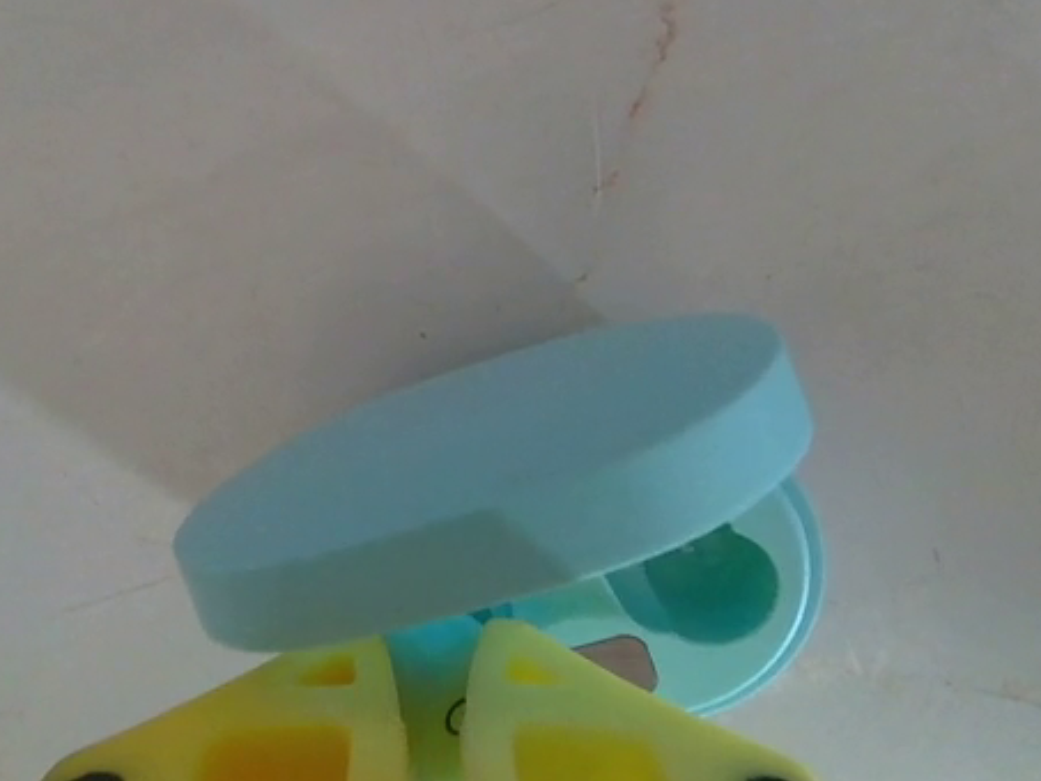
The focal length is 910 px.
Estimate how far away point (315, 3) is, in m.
0.113
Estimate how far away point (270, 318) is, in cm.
12.1
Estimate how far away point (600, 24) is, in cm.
10.9
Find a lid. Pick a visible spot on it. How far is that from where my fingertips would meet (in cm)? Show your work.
Where the fingertips would meet: pixel (435, 681), depth ~ 9.4 cm
Lid: pixel (543, 467), depth ~ 6.8 cm
Forward = object depth - fingertip depth = 6.8 - 9.4 = -2.6 cm
Right of the fingertips ~ 0.8 cm
Down from the fingertips ~ -2.5 cm
Straight-line distance = sqrt(forward**2 + right**2 + down**2) = sqrt((-2.6)**2 + 0.8**2 + (-2.5)**2) = 3.7 cm
